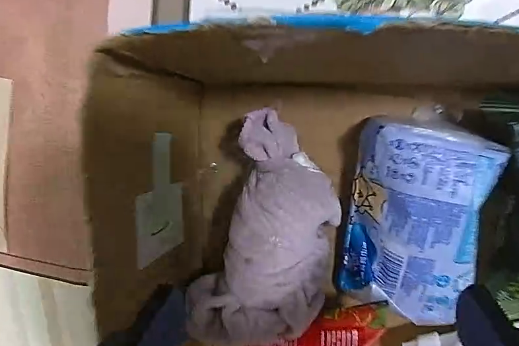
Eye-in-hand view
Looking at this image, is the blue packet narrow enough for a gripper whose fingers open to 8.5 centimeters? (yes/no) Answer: yes
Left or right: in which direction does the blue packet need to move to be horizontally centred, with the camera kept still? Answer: left
